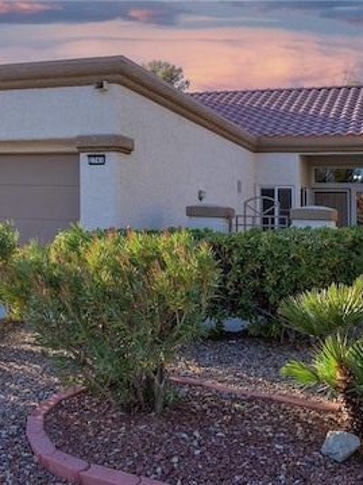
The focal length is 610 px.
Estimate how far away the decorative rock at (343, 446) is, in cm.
398.6
